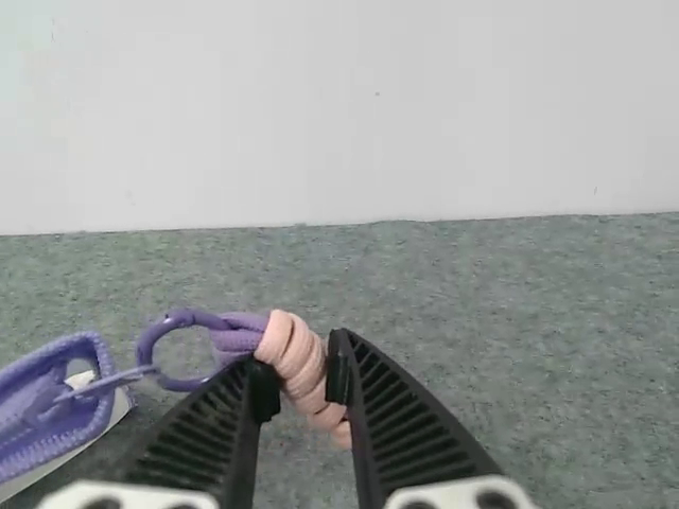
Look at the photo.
Q1. Which of the two, pixel (410,285) or pixel (596,390), is further from the camera? Tell me briefly.
A1. Looking at pixel (410,285) and pixel (596,390), the one further back is pixel (410,285).

Q2. which is nearer, pixel (390,486) or pixel (498,387)
Tell me briefly.
A2. From the camera's viewpoint, the closer of pixel (390,486) and pixel (498,387) is pixel (390,486).

Q3. If I'm looking through this camera, how far away is pixel (386,279), in centimetres? Tell me briefly.
A3. Seen from the camera, pixel (386,279) lies at a depth of 44 cm.

